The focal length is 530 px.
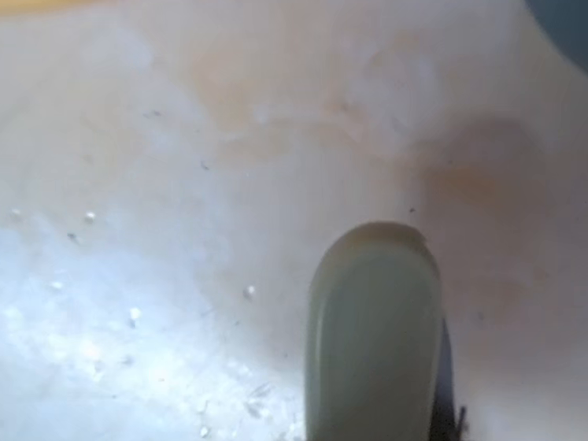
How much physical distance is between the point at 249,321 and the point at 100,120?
5.3cm

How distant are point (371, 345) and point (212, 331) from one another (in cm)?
5.3

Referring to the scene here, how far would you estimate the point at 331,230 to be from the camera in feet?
0.394

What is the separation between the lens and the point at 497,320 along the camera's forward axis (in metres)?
0.121

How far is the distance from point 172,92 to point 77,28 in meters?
0.022

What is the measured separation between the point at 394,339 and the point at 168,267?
6.1 cm

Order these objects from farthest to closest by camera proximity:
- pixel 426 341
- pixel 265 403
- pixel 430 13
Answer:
pixel 265 403
pixel 430 13
pixel 426 341

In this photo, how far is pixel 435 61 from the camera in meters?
0.110

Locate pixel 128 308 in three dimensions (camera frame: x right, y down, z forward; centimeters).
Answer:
(-3.6, 1.8, 12.8)

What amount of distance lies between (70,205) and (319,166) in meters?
0.055

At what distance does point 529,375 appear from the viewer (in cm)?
12.3

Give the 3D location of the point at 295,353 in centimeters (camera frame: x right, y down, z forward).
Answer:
(0.1, 2.9, 12.7)

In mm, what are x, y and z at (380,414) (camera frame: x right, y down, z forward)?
(15, 29, 86)

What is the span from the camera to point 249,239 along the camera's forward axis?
122mm

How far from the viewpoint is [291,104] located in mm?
115

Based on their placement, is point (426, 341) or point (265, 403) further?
point (265, 403)

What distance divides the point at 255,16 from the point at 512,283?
80mm

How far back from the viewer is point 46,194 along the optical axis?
124 millimetres

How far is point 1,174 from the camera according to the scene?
0.124 m

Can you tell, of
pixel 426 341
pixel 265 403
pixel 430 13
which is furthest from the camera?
pixel 265 403

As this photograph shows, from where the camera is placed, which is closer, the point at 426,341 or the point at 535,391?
the point at 426,341

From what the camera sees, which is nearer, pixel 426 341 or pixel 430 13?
pixel 426 341

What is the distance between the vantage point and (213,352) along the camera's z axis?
12.8 cm
